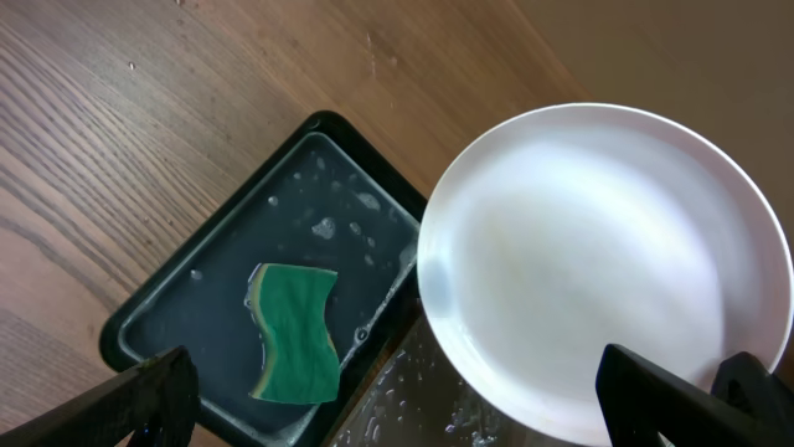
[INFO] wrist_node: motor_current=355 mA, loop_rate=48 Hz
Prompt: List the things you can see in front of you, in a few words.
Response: Dark tray, green sponge, white plate, wooden surface, gripper fingers

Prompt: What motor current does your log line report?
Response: The log line reports a motor current of 355 mA.

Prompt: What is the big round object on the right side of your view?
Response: A white plate or shallow dish

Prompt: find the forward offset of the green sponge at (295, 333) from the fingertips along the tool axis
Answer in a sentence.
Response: That'd be 8.0 inches.

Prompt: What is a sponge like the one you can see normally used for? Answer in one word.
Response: Cleaning

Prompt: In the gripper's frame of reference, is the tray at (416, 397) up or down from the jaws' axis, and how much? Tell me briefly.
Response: About 10.6 inches down.

